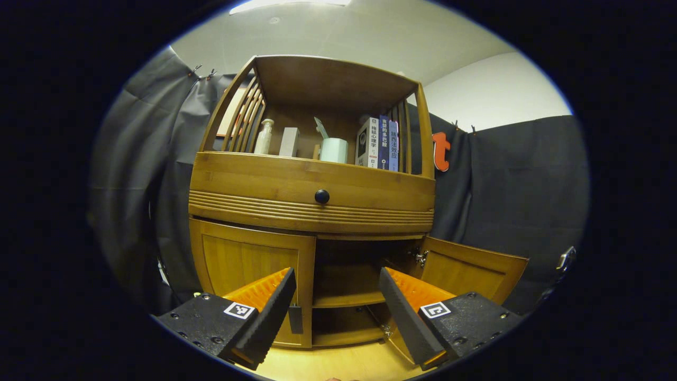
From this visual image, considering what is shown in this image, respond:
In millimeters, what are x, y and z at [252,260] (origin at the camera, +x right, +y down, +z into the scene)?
(-174, 159, 291)

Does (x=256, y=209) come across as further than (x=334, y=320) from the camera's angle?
No

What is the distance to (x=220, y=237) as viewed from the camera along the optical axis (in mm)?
275

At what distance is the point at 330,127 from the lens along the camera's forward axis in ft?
2.32

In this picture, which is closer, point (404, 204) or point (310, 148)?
point (404, 204)

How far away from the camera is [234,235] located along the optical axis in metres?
0.28

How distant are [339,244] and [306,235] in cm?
40.1

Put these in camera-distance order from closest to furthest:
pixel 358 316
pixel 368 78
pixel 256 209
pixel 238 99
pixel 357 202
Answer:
pixel 256 209
pixel 357 202
pixel 368 78
pixel 358 316
pixel 238 99

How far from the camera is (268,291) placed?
95 mm

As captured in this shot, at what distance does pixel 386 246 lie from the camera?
0.56 metres

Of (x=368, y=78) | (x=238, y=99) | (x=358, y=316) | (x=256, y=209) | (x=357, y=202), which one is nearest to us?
(x=256, y=209)

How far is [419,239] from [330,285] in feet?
1.00

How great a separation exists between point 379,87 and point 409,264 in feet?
2.22

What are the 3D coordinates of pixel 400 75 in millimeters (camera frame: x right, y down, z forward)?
(217, -453, 419)

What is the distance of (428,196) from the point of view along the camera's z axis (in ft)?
1.15

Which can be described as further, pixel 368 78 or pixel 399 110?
pixel 399 110

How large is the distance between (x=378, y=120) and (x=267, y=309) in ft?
2.13

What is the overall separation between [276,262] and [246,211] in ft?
0.43

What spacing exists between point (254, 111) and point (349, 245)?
0.75 meters

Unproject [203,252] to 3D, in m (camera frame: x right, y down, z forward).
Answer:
(-0.301, 0.154, 0.270)

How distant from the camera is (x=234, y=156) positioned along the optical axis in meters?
0.27

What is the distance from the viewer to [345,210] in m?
0.31

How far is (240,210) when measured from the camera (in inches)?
10.76
